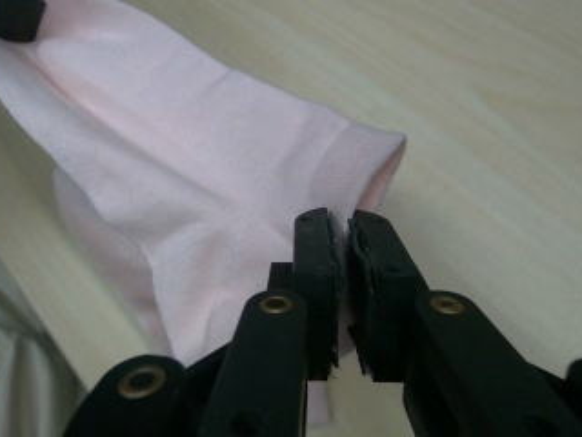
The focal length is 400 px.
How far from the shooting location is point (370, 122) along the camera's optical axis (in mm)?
208

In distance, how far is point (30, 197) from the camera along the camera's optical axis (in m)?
0.224

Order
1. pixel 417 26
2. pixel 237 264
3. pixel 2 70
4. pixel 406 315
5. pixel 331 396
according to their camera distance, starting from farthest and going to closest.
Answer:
pixel 417 26 → pixel 331 396 → pixel 2 70 → pixel 237 264 → pixel 406 315

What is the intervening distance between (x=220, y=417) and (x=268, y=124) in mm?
85

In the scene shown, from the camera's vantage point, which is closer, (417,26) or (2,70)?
(2,70)

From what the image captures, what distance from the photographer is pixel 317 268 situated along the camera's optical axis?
0.075 metres

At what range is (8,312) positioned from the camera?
0.263m

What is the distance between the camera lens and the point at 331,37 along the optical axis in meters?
0.231

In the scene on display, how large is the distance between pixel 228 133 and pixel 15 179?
0.176 metres

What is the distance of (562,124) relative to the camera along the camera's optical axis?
0.193 metres

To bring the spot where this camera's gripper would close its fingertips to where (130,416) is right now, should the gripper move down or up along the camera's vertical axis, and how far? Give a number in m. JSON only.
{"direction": "down", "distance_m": 0.018}

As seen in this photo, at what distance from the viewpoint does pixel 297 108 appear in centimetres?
11.5

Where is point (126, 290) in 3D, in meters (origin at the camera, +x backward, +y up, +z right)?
(-0.196, -0.035, -0.080)

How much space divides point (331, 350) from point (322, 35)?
0.205 metres

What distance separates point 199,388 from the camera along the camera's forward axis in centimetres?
6.3

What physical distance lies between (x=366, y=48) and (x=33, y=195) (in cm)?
20.5

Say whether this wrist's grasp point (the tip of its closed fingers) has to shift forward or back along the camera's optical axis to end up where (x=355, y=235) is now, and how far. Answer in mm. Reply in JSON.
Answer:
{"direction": "back", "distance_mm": 22}

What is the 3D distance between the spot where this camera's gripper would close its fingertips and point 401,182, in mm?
96

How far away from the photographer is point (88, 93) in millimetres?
142

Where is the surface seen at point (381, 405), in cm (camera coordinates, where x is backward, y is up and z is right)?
(-16.4, -7.8, 3.8)

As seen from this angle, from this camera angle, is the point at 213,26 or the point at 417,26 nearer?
the point at 417,26

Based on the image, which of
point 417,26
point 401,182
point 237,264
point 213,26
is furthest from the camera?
point 213,26

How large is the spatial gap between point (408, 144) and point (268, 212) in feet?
0.400

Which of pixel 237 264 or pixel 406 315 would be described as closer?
pixel 406 315

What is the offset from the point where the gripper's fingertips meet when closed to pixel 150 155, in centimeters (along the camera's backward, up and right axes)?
(-1.2, 2.6, -5.6)

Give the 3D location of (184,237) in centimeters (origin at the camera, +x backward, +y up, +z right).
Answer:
(-10.7, -0.5, -2.8)

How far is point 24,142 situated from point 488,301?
266 mm
